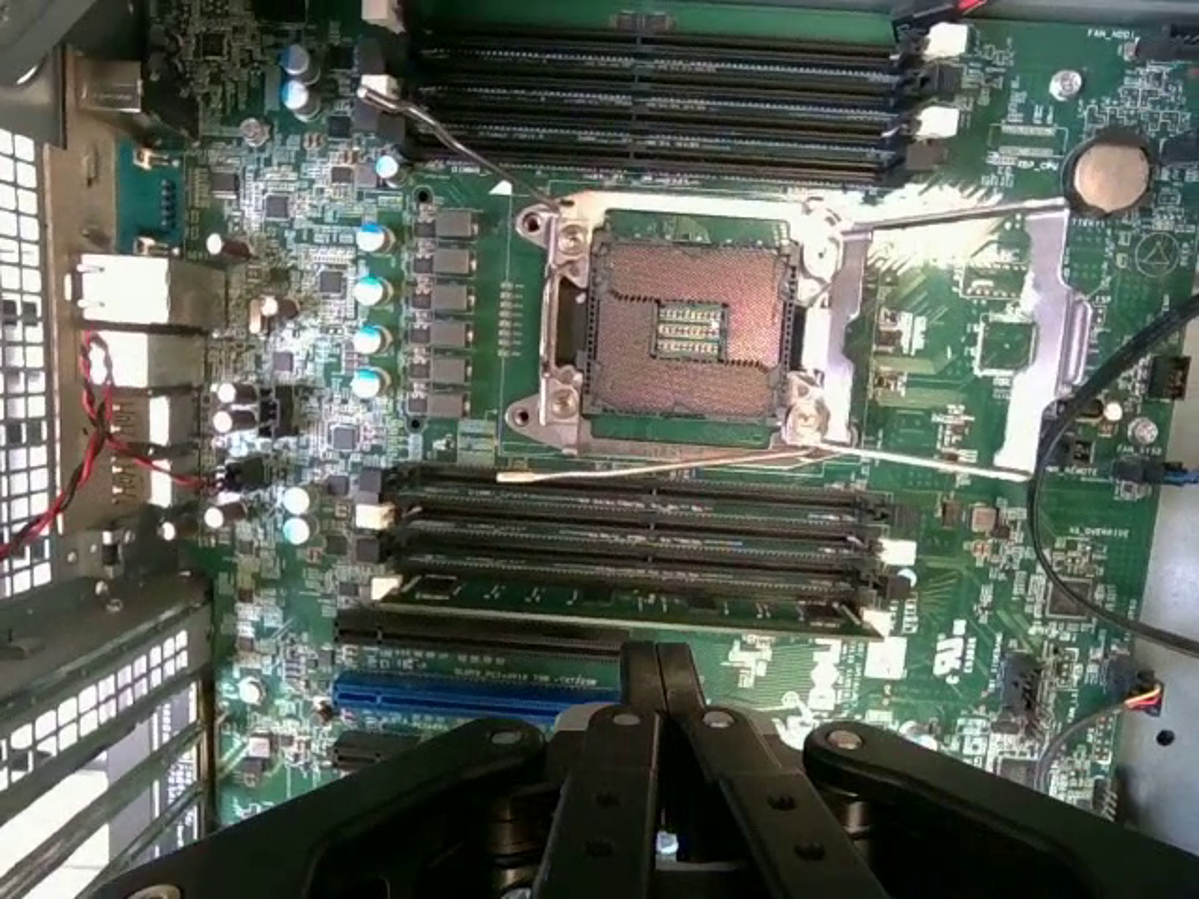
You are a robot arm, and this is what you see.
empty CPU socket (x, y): (684, 328)
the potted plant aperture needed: not visible
